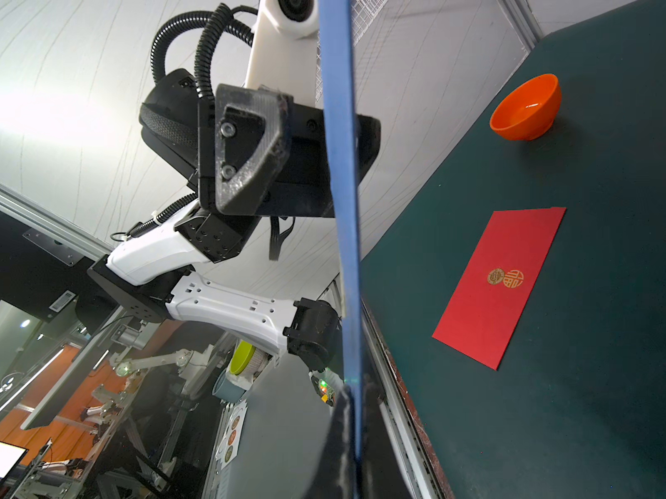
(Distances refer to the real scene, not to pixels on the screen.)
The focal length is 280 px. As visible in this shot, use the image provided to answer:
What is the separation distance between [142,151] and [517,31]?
34.66 inches

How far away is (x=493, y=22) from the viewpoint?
1.998 feet

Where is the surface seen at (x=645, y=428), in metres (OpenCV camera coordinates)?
(0.238, 0.128, 0.199)

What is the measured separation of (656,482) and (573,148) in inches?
14.93

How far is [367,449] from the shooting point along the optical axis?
0.069 meters

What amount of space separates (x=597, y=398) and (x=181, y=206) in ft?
1.479

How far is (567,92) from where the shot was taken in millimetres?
459

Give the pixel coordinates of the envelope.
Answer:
(339, 173)

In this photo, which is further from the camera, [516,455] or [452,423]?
[452,423]

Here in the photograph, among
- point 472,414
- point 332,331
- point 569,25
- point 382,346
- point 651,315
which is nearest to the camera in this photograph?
point 651,315

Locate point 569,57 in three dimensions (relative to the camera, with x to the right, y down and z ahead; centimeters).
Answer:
(46.2, -35.0, 51.1)

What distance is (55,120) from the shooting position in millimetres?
583

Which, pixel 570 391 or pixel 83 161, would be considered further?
pixel 83 161

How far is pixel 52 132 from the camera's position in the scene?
1.937 feet

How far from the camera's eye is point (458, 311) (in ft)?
1.291

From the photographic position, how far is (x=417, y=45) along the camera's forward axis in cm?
61.3

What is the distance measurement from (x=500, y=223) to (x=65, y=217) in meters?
0.891

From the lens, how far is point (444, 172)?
0.638 metres
